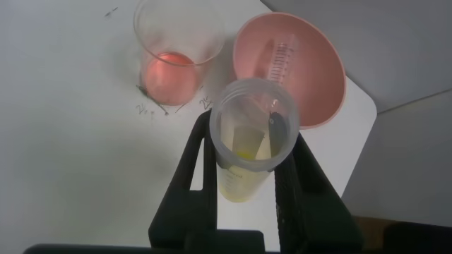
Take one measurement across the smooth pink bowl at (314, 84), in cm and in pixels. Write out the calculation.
Real size ≈ 14.9 cm
Edge pixels: (243, 26), (341, 103)
Apparent size = √((341 − 243)² + (103 − 26)²) = 125 px
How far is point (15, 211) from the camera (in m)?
0.218
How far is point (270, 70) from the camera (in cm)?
30.7
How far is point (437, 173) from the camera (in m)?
0.444
